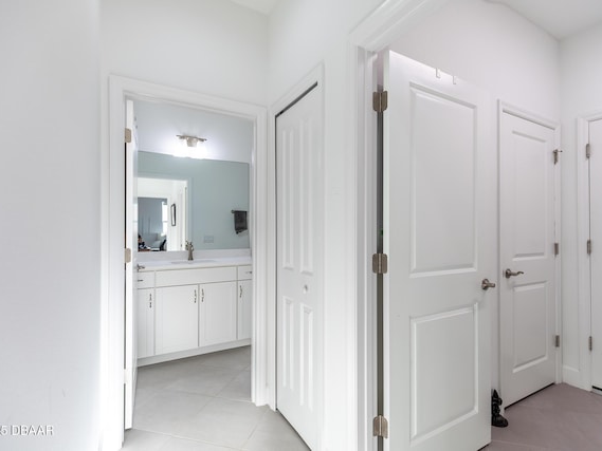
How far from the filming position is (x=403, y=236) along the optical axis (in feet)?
4.32

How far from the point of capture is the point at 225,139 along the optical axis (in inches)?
136

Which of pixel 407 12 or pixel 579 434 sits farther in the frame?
pixel 579 434

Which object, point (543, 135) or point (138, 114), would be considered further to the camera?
point (138, 114)

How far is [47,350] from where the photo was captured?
1.08 ft

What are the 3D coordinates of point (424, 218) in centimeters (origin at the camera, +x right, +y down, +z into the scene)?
(58, -3, 139)

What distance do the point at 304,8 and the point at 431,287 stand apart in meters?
1.67

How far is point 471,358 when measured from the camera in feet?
5.08

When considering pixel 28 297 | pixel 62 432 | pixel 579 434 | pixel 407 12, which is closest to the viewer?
pixel 28 297

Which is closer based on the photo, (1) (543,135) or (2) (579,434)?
(2) (579,434)

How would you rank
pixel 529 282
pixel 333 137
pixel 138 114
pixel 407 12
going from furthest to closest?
pixel 138 114 > pixel 529 282 > pixel 333 137 > pixel 407 12

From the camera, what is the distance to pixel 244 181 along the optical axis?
3.82 metres

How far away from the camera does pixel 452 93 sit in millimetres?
1506

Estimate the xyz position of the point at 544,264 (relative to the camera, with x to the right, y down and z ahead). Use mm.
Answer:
(1871, 301, 2242)

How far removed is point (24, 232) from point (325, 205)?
1.24 metres

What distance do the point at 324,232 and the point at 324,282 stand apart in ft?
0.81

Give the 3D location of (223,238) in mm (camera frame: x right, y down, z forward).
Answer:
(-951, 157, 3682)

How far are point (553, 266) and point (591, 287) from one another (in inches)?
11.8

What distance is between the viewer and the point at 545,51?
232cm

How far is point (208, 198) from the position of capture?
3.62 m

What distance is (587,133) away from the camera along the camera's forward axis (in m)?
2.27

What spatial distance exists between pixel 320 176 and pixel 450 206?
0.67 meters

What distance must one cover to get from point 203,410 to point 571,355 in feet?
9.36
